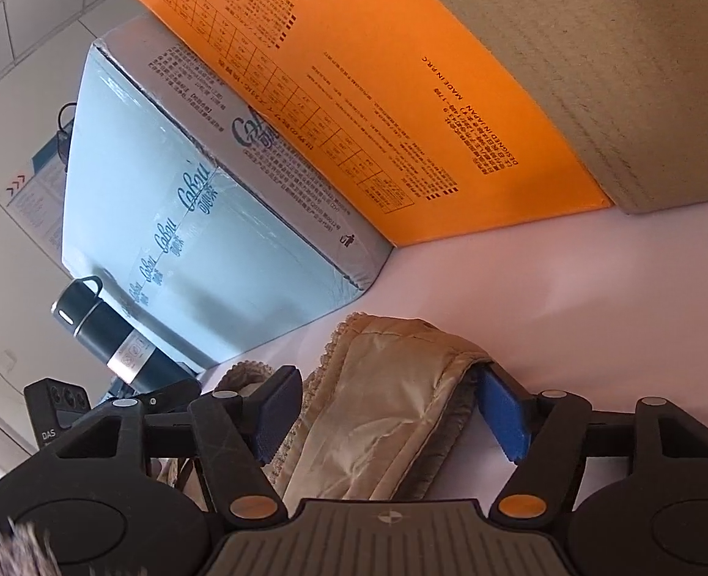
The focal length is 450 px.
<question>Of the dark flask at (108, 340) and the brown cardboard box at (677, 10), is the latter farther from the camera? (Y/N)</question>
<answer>N</answer>
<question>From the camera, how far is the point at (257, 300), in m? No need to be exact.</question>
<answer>0.39 meters</answer>
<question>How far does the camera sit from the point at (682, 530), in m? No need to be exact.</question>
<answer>0.04 meters</answer>
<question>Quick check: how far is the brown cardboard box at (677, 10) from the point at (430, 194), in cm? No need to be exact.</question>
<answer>18 centimeters</answer>
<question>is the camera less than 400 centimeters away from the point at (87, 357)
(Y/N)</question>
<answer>Y</answer>
